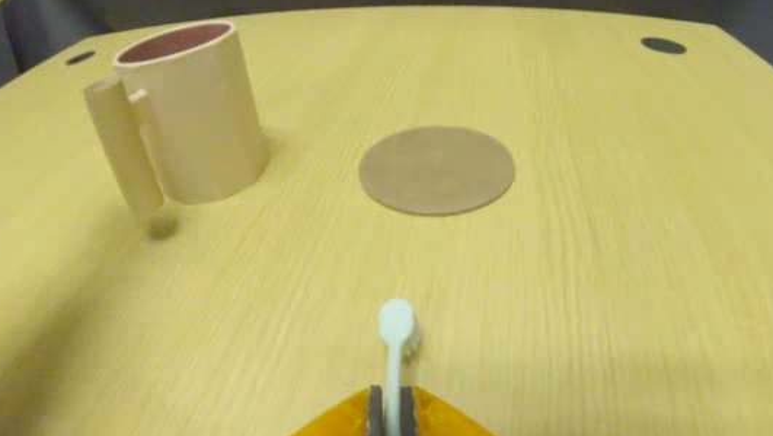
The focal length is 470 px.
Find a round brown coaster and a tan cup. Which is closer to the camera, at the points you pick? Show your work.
Round brown coaster: at (437, 168), depth: about 29.0 cm
Tan cup: at (172, 110), depth: about 23.6 cm
Compare the depths: 23.6 < 29.0
Answer: tan cup
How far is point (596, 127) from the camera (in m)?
0.318
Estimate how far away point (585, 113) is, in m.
0.338
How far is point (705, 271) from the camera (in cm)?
19.4
